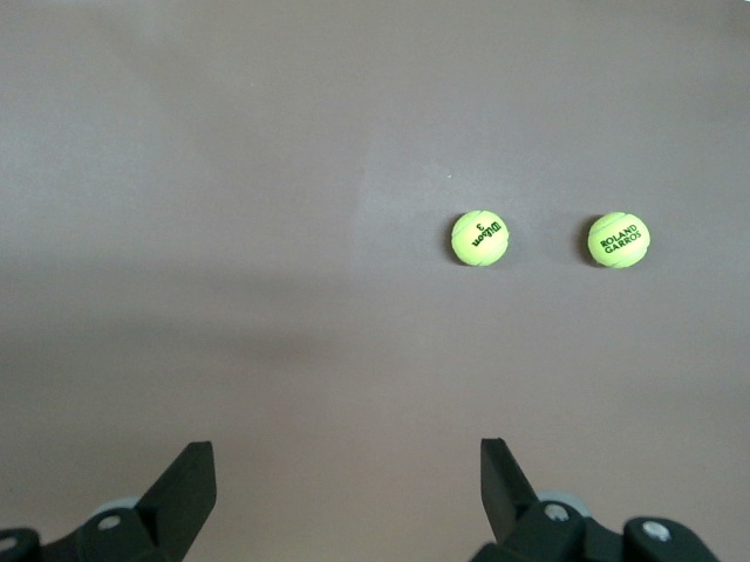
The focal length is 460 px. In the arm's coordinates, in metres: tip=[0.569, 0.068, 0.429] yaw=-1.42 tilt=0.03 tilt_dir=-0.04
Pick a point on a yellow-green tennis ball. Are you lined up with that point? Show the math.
Yellow-green tennis ball: at (481, 231)
Spot straight below the gripper: (364, 300)
Offset right in the image: about 0.143 m
Offset up in the image: about 0.087 m
Image right, in the arm's axes = (cos(yaw), sin(yaw)) = (cos(-1.42), sin(-1.42)) = (0.150, -0.989)
Image up, in the arm's axes = (-sin(yaw), cos(yaw)) = (0.989, 0.150)
Move = offset right * image right + offset up * image up = 0.143 * (0.150, -0.989) + 0.087 * (0.989, 0.150) = (0.107, -0.128) m
Goal = tip + move = (0.569, 0.068) + (0.107, -0.128) = (0.676, -0.060) m
Length of the move = sqrt(0.107^2 + (-0.128)^2) = 0.167 m
Lined up (within 0.02 m)? 0.167 >= 0.02, so no
